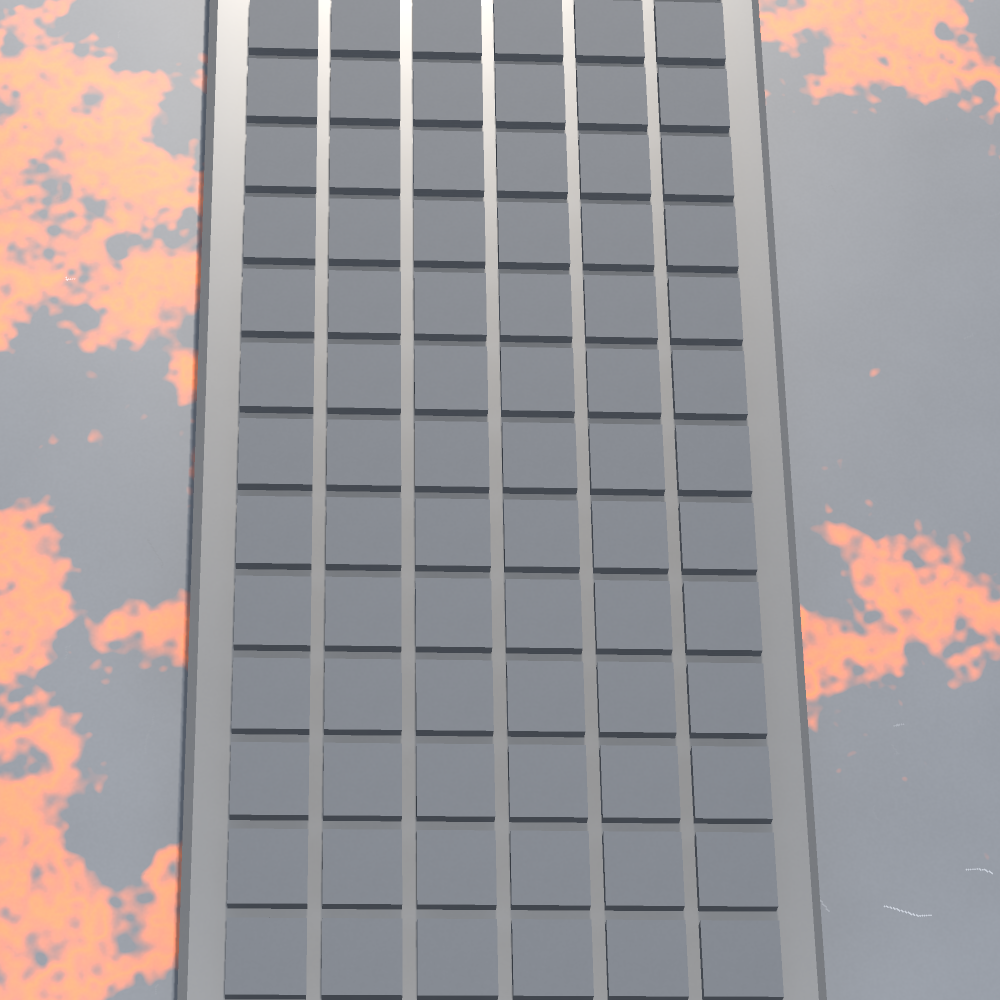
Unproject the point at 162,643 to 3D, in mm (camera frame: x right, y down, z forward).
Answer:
(-72, 31, 665)

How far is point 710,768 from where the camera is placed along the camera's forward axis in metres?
0.64

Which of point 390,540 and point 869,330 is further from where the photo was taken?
point 869,330

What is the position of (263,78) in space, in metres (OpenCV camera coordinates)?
(-0.054, -0.097, 0.714)

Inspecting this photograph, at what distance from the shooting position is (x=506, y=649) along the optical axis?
2.138ft

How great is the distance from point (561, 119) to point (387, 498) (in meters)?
0.11

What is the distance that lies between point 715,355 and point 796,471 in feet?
0.11

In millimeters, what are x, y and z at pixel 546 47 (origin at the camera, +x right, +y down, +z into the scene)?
(11, -105, 723)

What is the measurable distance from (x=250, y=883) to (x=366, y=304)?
13.8 centimetres

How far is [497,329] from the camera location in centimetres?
69.0

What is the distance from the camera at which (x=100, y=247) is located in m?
0.71

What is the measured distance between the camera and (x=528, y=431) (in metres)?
0.68

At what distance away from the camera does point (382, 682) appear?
645 millimetres

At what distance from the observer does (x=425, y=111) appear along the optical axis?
0.71 m

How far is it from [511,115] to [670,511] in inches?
4.16

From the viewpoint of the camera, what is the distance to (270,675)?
0.64 m

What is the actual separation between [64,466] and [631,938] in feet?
0.55

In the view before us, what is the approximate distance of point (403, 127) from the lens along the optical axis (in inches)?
28.09

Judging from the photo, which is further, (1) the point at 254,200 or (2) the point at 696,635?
(1) the point at 254,200
